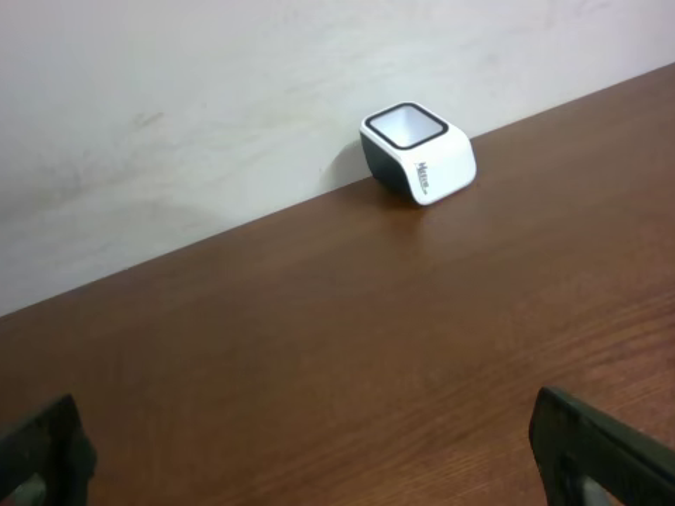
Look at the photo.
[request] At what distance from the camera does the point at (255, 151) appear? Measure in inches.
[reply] 23.6
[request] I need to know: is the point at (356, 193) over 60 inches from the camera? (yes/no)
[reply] no
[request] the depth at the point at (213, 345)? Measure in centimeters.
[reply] 41.8
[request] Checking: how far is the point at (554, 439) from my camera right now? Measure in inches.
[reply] 3.4
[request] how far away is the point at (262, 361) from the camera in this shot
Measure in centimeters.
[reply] 38.1
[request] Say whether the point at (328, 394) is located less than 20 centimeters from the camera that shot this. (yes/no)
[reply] no
